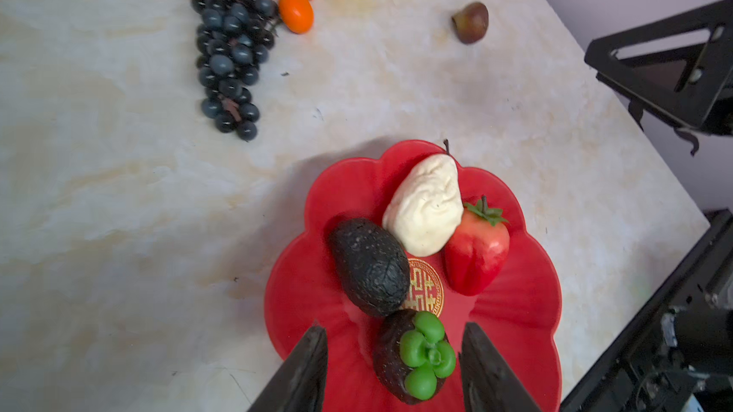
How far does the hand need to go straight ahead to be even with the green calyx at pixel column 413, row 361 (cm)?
The green calyx at pixel column 413, row 361: 6.0 cm.

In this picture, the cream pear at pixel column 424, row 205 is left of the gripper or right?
Confirmed: right.

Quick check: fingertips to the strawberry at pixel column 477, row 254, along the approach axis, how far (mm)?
139 mm ahead.

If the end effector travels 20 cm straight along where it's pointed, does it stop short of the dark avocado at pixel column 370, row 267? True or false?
false

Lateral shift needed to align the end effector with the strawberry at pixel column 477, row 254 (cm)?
Just about 7.9 cm to the right.

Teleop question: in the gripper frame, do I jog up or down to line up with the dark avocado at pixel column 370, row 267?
Move the gripper down.

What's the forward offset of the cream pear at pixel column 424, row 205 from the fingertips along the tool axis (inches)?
5.7 in or so.

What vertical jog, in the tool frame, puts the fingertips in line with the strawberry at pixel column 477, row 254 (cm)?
The up/down move of the end effector in its own frame that lines it up with the strawberry at pixel column 477, row 254 is 8.4 cm down.

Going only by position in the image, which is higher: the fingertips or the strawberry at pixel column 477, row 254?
The strawberry at pixel column 477, row 254 is higher in the image.

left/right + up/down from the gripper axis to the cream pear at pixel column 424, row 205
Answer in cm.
The gripper should go 3.0 cm to the right and 3.9 cm down.

